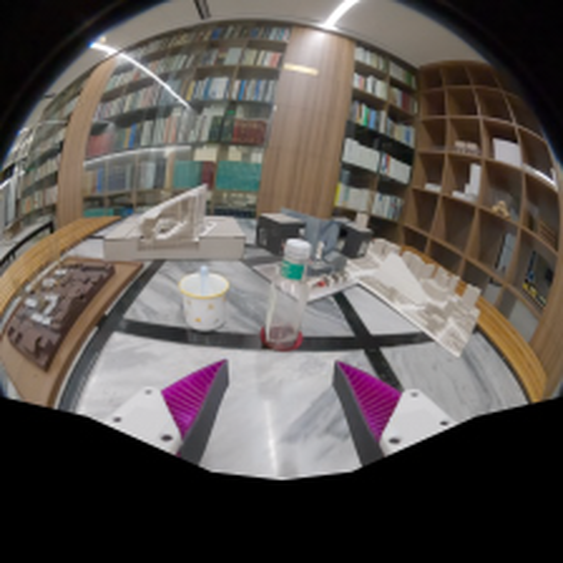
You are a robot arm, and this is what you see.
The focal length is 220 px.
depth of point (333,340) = 0.47 m.
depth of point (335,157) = 1.92 m.
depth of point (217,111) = 1.60 m.
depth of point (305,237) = 0.64 m.
